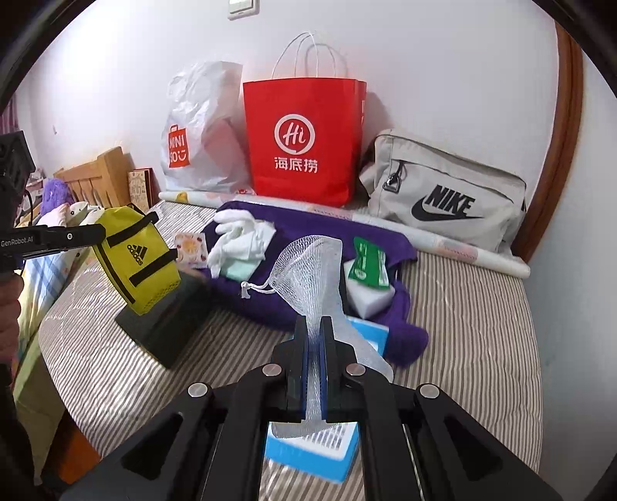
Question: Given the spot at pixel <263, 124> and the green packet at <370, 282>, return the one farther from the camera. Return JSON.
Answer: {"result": "spot at pixel <263, 124>"}

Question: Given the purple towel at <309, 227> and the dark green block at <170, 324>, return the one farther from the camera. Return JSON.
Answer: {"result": "purple towel"}

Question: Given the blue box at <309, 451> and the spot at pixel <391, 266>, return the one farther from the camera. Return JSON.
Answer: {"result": "spot at pixel <391, 266>"}

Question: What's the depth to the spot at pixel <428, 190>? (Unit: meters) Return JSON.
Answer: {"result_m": 0.376}

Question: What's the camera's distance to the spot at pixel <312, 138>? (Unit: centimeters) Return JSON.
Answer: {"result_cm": 41.1}

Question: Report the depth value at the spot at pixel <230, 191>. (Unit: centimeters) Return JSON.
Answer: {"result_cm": 51.2}

